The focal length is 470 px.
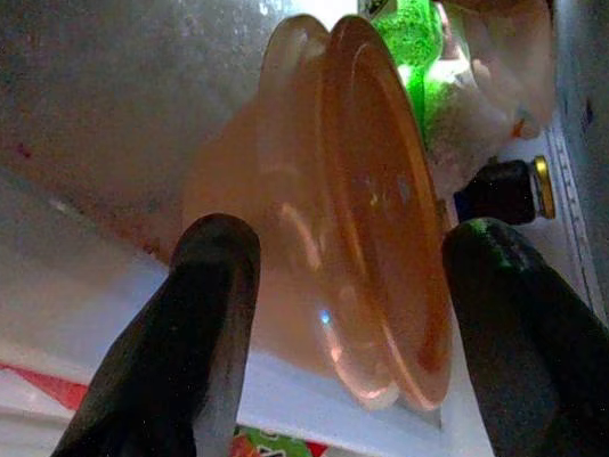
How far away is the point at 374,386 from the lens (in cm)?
13.1

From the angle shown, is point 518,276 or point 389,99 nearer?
point 518,276

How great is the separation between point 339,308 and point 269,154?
0.138 feet

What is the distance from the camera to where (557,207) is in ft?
1.502

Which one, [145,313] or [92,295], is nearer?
[145,313]

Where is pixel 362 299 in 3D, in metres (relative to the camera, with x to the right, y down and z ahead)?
(0.014, 0.017, 0.113)

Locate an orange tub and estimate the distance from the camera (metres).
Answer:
[338, 206], 0.109 metres

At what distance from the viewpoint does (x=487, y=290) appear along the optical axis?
8.0 centimetres

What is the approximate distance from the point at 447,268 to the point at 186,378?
63 mm

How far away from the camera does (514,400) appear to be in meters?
0.069

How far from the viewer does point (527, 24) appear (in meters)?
0.279

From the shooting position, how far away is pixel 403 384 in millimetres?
133

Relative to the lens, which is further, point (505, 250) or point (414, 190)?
point (414, 190)

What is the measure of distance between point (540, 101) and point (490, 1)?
0.106m

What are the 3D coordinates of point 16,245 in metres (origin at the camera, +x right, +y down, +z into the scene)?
(-0.057, 0.003, 0.094)

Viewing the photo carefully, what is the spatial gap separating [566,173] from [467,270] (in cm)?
43.1

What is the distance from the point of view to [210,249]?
0.087 m

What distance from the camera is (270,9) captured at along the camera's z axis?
263 mm
